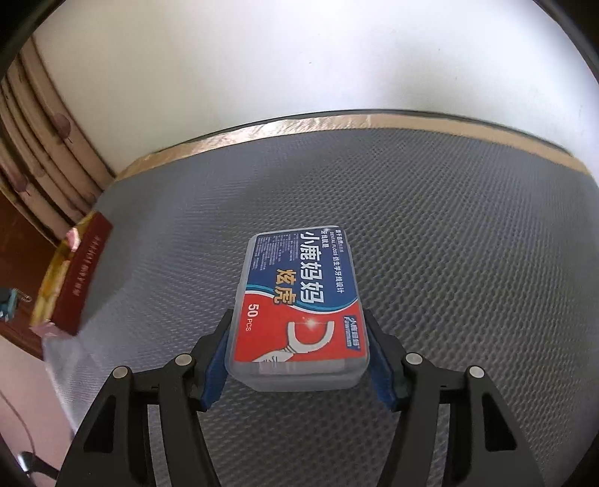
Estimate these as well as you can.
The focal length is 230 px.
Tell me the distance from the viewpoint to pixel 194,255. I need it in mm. 229
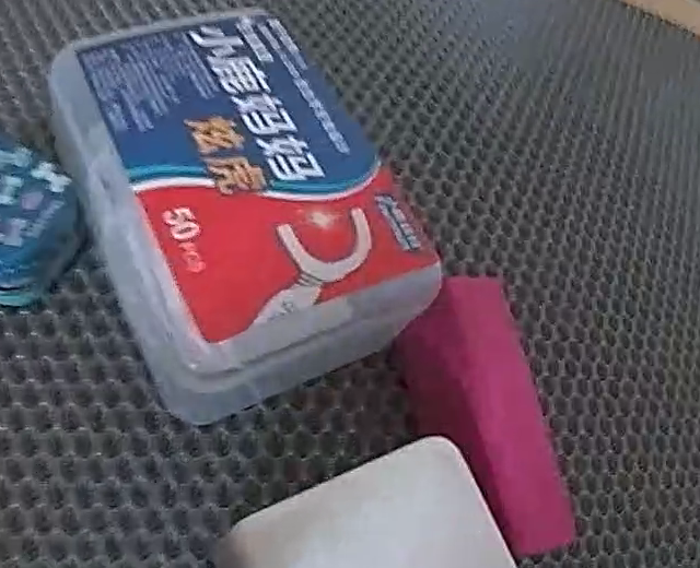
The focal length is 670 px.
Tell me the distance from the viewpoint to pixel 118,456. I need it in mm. 136
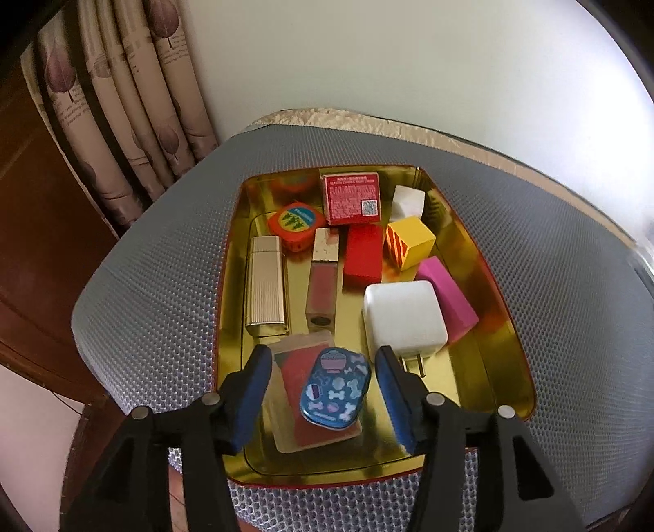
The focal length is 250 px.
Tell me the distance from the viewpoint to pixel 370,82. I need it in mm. 377
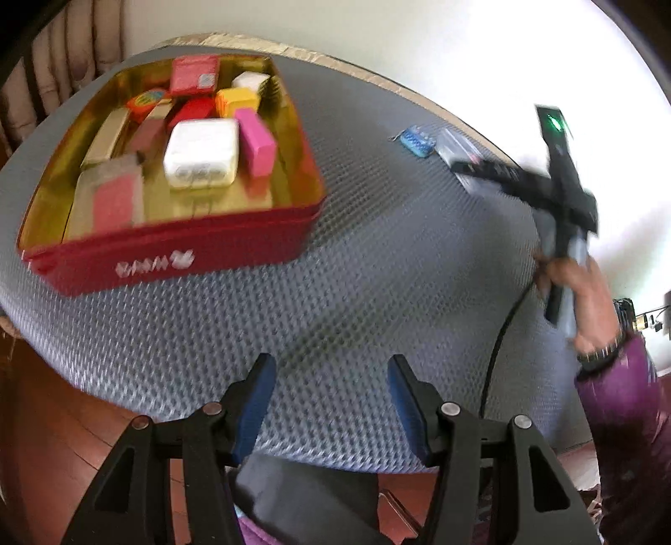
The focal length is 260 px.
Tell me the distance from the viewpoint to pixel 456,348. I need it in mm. 208
